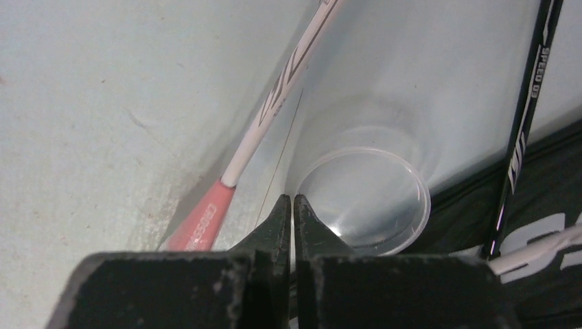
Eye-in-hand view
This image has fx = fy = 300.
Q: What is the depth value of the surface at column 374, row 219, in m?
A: about 0.164 m
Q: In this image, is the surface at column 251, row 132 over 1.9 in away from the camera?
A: yes
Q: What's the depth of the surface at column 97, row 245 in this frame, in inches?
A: about 6.3 in
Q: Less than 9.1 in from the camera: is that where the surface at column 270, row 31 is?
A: yes
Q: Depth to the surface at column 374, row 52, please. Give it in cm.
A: about 12.1 cm
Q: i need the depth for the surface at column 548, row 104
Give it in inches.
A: about 5.4 in
